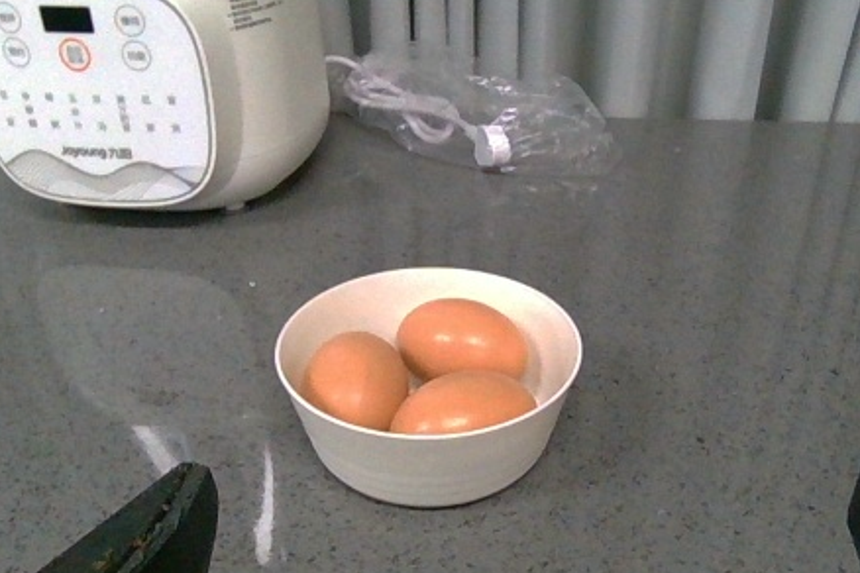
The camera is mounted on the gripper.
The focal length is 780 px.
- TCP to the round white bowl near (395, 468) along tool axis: 0.132 meters
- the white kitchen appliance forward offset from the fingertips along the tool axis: 0.370 meters
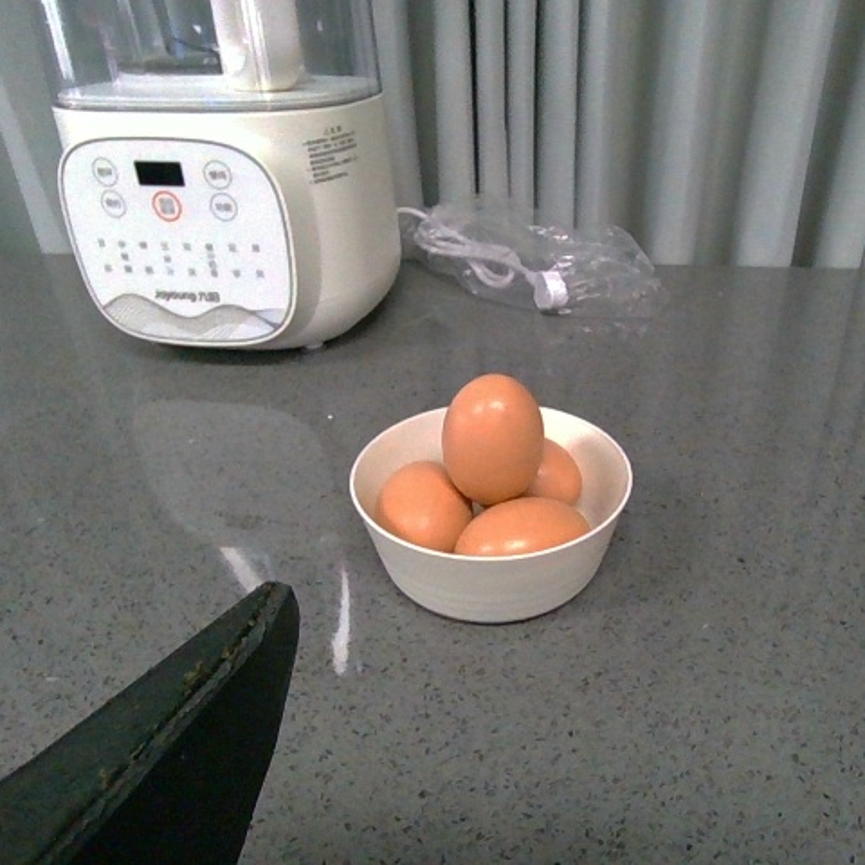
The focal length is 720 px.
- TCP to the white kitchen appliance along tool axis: 0.370 meters
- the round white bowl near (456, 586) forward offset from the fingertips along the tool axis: 0.133 meters
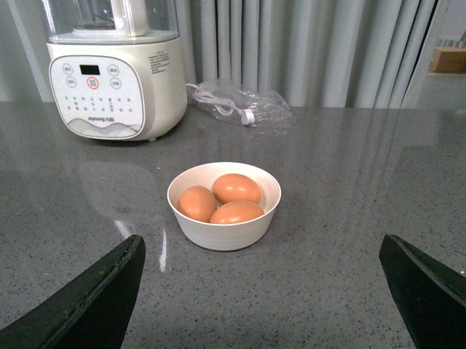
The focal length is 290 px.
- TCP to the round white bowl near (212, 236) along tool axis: 0.131 meters
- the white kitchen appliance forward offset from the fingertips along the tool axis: 0.370 meters
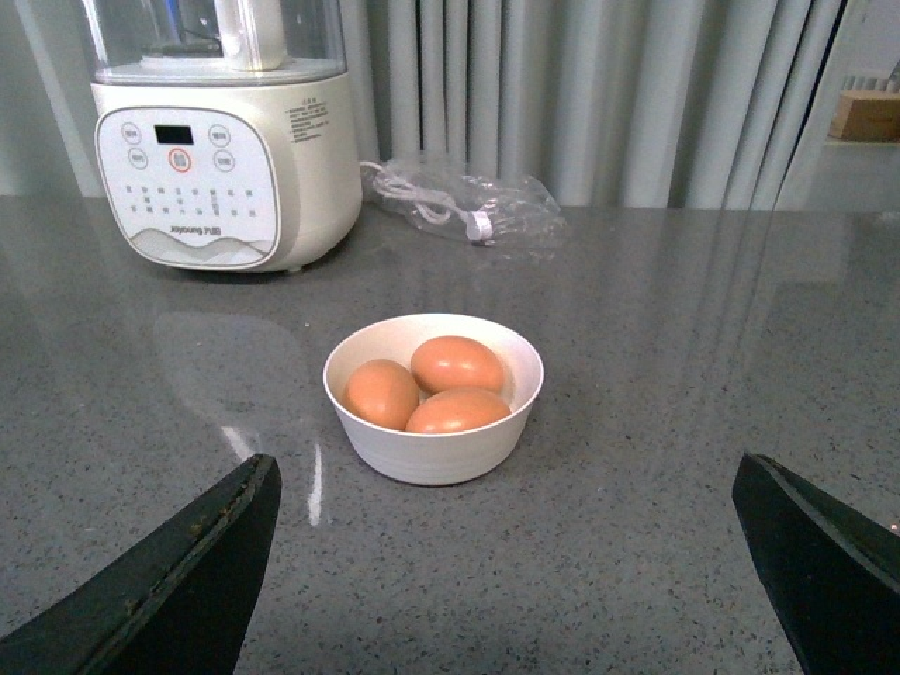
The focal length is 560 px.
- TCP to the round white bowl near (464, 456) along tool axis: 0.131 meters
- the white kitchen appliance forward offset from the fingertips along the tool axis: 0.369 meters
